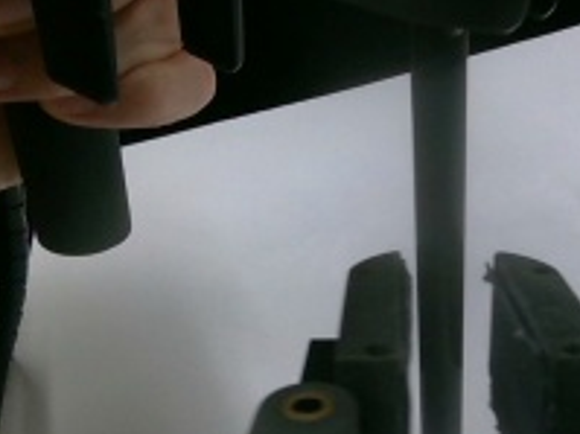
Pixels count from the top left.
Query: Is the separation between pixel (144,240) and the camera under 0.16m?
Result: No
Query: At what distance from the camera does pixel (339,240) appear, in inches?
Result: About 13.1in
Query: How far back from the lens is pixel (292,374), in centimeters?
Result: About 25.5cm
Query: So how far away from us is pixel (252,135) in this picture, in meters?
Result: About 0.478m
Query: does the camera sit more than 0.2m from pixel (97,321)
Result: Yes
